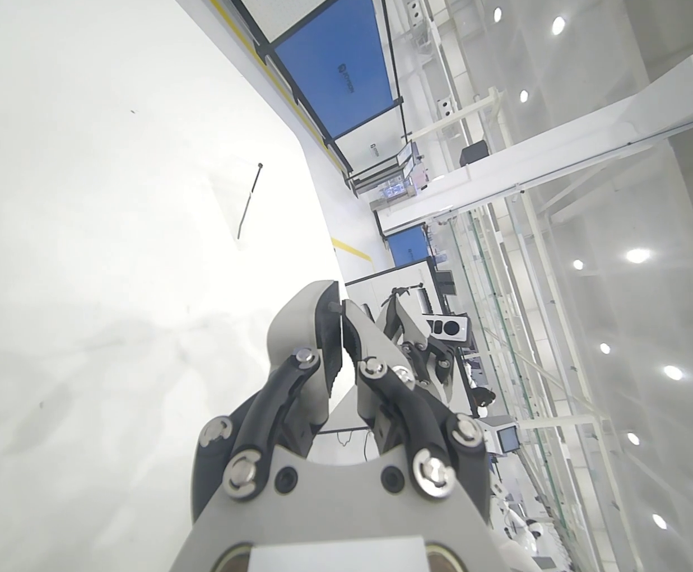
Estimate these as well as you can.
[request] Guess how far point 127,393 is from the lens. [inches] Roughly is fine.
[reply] 6 in.
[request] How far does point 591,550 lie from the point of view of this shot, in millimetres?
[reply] 3865 mm.
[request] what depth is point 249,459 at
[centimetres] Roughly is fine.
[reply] 6 cm.
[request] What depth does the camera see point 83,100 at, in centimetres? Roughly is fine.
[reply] 17 cm.
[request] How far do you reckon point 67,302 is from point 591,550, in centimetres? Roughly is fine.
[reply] 673 cm.
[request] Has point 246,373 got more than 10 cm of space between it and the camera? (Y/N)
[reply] Y.
